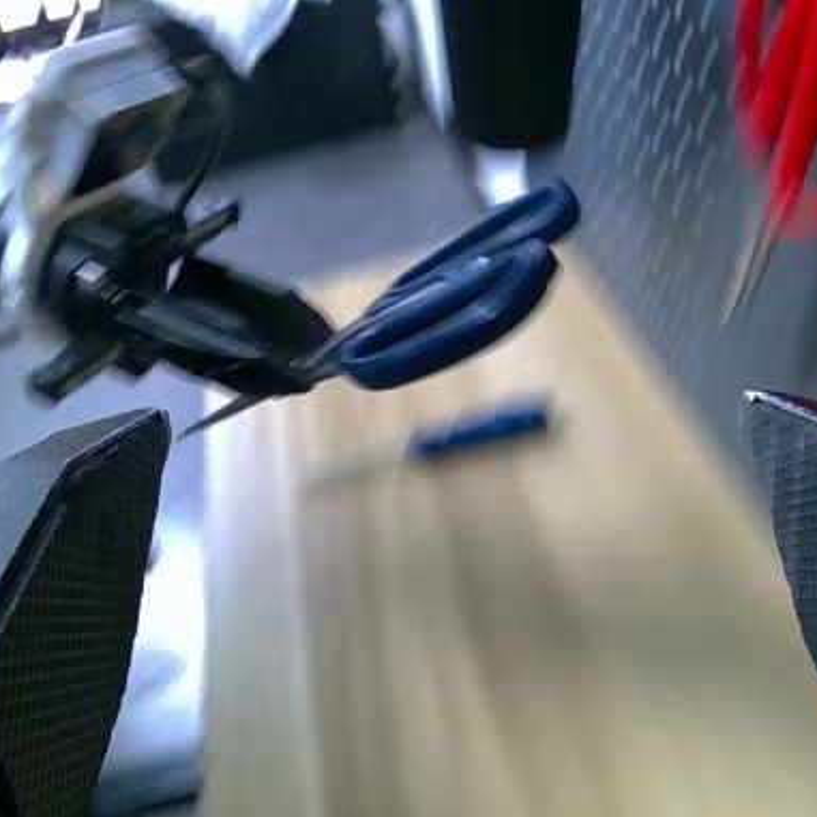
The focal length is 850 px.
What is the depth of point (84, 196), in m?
0.294
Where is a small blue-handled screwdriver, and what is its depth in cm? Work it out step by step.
Pixel: (524, 417)
Opposite edges: (327, 468), (549, 411)
Apparent span = √((549 - 327)² + (468 - 411)²) = 229 px
Physical span ≈ 13.6 cm
Depth = focal length × physical span / apparent span = 850 × 13.6 / 229 = 50.5 cm
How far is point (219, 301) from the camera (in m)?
0.323
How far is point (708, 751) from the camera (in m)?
0.333
